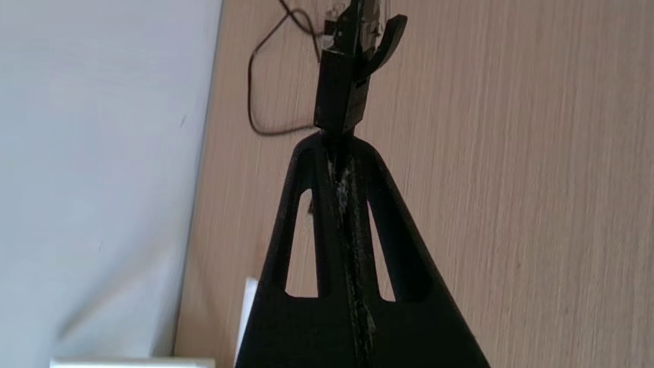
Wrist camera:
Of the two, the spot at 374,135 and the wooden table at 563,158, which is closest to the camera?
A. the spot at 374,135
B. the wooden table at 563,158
B
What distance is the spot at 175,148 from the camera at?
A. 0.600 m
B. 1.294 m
A
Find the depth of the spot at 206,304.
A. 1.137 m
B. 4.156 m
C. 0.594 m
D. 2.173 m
C
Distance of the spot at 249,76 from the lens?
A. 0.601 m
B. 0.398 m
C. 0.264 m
A
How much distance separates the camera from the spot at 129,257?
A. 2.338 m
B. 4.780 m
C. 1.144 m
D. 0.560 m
D
